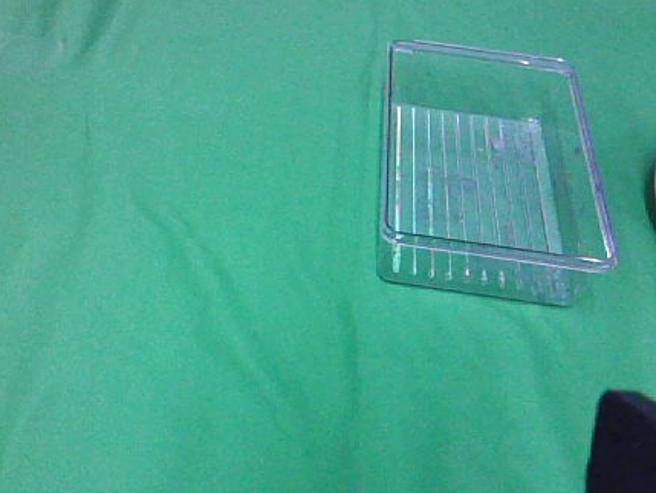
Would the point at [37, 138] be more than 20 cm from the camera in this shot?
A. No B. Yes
B
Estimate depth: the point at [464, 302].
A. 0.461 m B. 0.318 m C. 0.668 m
A
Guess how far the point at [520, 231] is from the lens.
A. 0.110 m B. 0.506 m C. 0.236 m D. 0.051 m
B
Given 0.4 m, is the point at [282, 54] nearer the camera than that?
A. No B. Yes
A
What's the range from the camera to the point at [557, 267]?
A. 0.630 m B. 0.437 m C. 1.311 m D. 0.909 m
B
